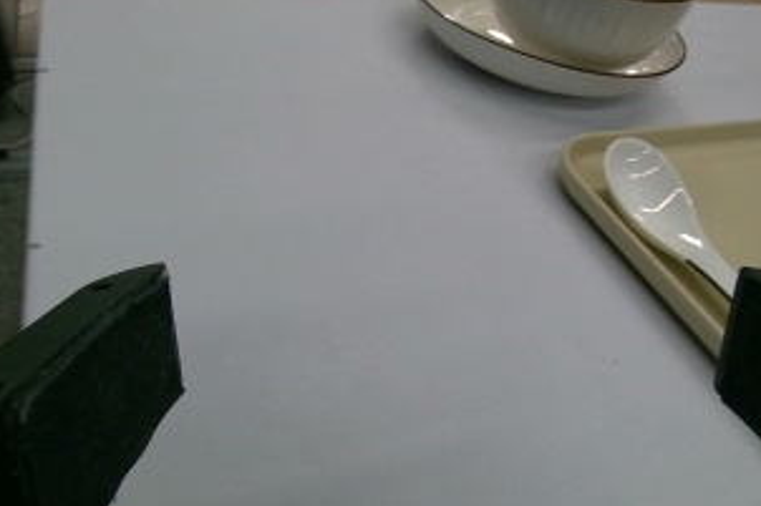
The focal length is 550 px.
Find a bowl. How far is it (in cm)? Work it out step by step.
Location: (600, 16)
Edges: (502, 18), (681, 18)
Apparent size = 681 − 502 = 179 px
True size ≈ 9.3 cm
Distance = focal length × true size ÷ apparent size = 550 × 9.3 ÷ 179 = 28.6 cm
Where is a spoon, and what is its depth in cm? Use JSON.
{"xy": [643, 179], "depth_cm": 24.7}
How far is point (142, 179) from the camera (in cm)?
22.1
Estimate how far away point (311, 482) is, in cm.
15.0
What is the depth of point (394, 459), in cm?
15.8
